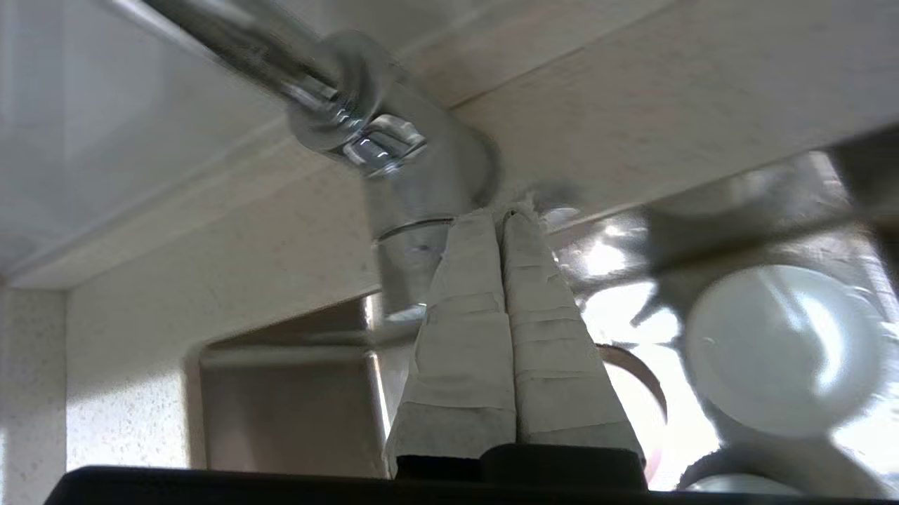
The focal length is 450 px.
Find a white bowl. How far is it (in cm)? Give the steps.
Position in the image: (779, 351)
Opposite edges: (732, 419), (836, 280)
Size in the image = sqrt((836 - 732)**2 + (419 - 280)**2) = 174 px
True size ~ 13.3 cm
Depth = focal length * true size / size in the image = 450 * 13.3 / 174 = 34.4 cm
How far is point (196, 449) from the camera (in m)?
0.342
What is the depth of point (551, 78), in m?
0.253
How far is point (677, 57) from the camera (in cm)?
22.5
